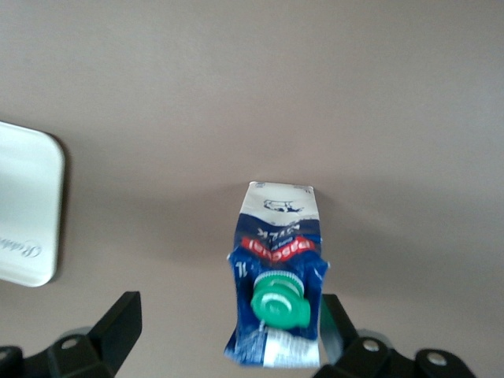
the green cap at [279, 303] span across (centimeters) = 2.9
